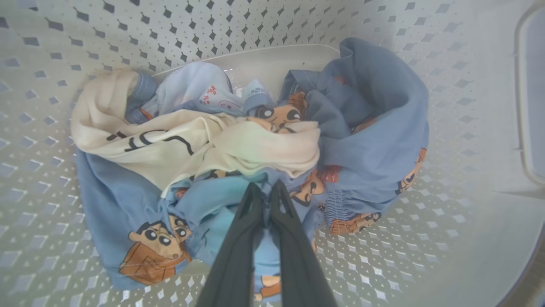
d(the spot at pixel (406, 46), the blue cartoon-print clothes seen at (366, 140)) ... 89 millimetres
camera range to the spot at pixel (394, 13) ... 127 millimetres
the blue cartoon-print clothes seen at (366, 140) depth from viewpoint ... 104 millimetres
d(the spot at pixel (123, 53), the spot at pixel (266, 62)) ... 100 millimetres
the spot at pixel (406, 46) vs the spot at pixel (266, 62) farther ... the spot at pixel (266, 62)
